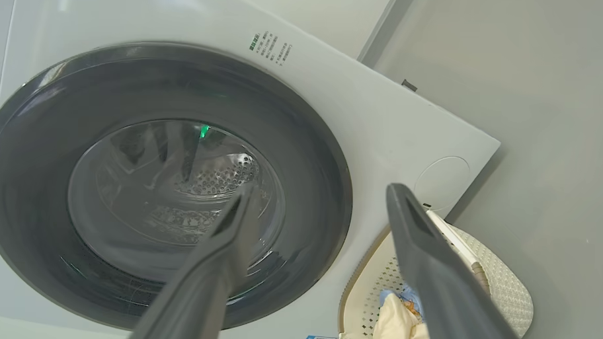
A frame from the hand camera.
Prompt: Compute the depth of point 510,8 in camera coordinates.
Response: About 0.643 m.

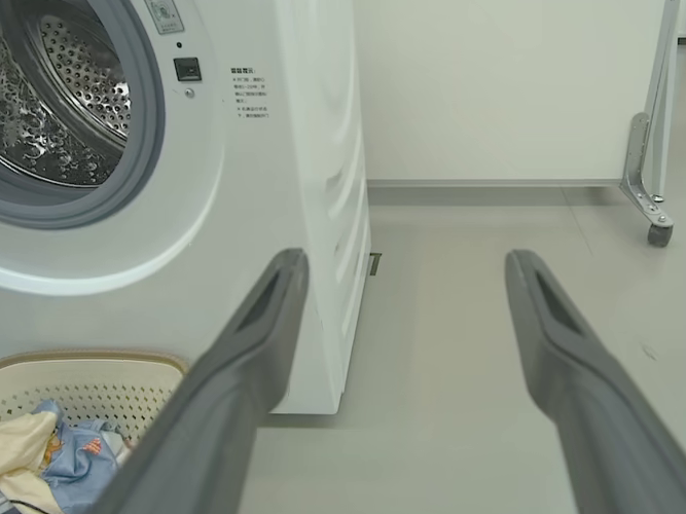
Prompt: Compute the depth of point 105,334 in camera coordinates.
Response: About 0.609 m.

